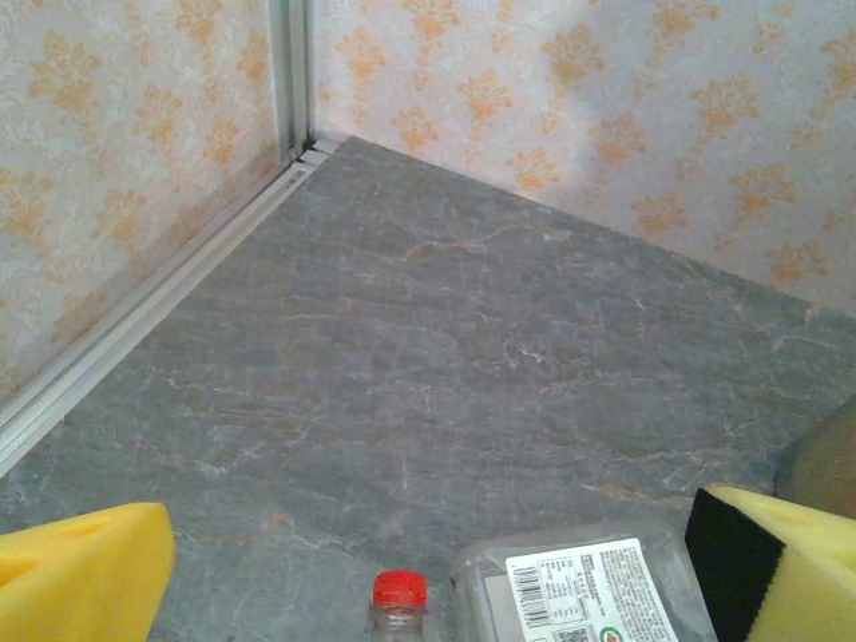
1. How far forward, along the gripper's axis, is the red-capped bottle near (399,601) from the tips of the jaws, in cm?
12.0
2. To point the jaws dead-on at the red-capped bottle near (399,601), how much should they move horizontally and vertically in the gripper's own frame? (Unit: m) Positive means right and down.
-0.015, 0.187
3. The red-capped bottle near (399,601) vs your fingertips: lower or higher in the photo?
lower
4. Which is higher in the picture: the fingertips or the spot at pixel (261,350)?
the spot at pixel (261,350)
